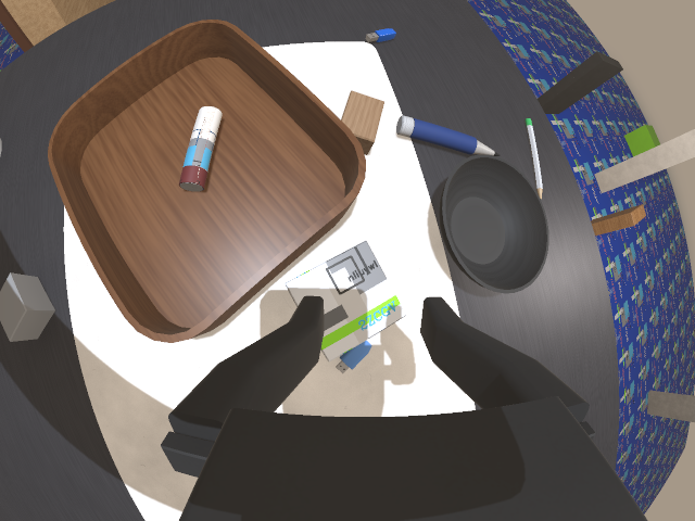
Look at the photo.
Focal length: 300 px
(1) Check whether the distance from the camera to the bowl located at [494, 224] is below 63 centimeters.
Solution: yep
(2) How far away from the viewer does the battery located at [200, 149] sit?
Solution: 0.199 meters
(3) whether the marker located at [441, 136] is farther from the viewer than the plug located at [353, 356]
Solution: yep
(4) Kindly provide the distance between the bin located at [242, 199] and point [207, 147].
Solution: 0.051 meters
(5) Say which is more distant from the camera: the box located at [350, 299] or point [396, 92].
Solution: point [396, 92]
